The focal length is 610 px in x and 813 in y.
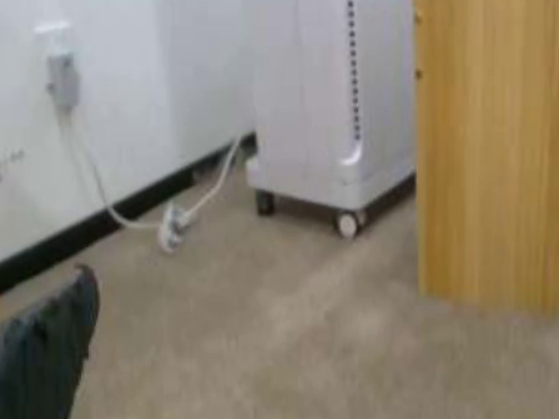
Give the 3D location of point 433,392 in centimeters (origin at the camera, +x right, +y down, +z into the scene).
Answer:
(22.3, 19.9, 85.8)

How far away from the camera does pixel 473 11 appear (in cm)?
91.8

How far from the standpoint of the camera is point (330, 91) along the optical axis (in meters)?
1.26

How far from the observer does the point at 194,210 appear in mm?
1577

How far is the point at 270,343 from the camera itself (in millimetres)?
1023

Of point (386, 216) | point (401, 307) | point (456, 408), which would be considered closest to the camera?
point (456, 408)

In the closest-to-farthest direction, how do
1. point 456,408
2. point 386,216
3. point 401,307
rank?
point 456,408 → point 401,307 → point 386,216

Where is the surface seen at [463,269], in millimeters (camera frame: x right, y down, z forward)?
(316, 78, 1030)

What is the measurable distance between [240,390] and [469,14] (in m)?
0.55

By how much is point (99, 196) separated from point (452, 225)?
89.7 centimetres

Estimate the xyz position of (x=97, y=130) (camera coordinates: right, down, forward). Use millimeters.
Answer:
(-440, -141, 1512)

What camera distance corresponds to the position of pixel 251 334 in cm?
105.4

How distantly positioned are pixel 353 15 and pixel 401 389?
1.917 feet

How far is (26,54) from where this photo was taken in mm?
1370

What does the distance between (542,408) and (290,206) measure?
2.696ft

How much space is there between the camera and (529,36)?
889mm

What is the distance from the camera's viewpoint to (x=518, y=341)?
92.9 centimetres

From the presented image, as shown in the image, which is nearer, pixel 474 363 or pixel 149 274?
pixel 474 363

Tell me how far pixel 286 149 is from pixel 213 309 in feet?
1.21

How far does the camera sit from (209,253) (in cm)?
136.1

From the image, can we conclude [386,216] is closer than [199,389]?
No

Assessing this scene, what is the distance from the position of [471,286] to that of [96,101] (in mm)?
951

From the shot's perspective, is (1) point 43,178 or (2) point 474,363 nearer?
(2) point 474,363
